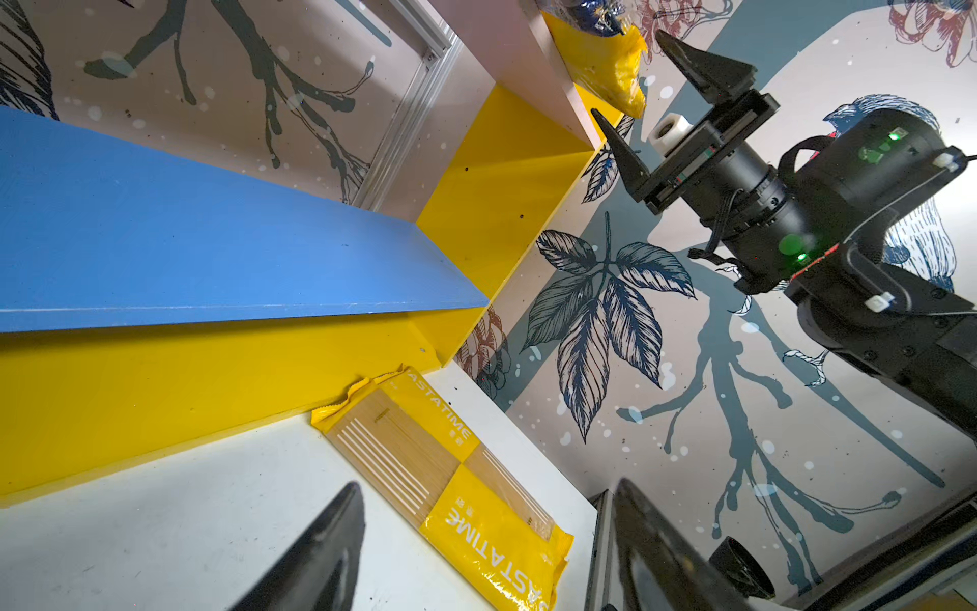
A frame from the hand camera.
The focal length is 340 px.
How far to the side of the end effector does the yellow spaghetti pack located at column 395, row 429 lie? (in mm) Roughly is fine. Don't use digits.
left by ninety-nine millimetres
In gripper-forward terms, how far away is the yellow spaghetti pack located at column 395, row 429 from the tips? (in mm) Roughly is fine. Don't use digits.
two hundred twenty-four millimetres
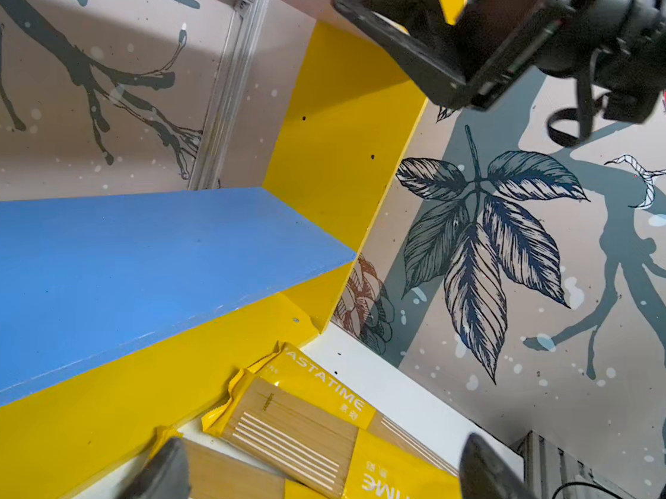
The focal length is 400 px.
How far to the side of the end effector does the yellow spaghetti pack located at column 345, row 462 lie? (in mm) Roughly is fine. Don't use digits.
right by twenty-eight millimetres
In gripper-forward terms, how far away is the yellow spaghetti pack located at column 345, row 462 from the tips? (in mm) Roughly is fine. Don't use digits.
two hundred four millimetres
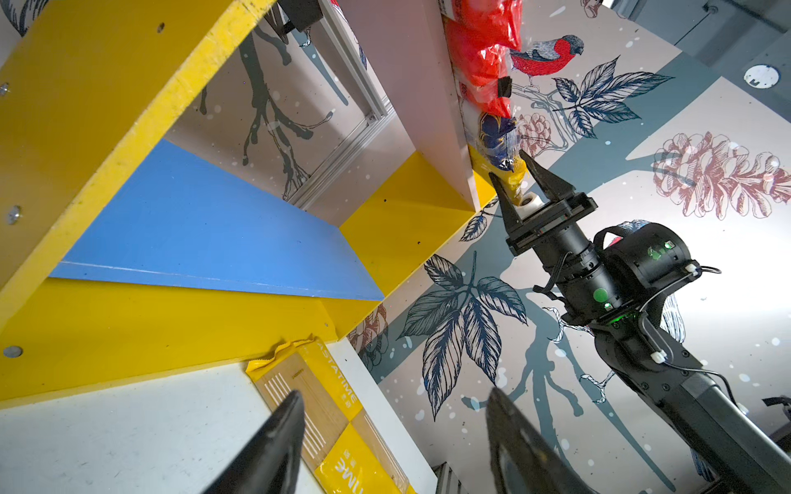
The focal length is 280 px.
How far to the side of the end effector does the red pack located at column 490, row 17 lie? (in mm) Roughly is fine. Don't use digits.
right by fifty-seven millimetres
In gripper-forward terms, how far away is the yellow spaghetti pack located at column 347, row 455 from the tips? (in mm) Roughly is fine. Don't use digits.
one hundred fifty-seven millimetres
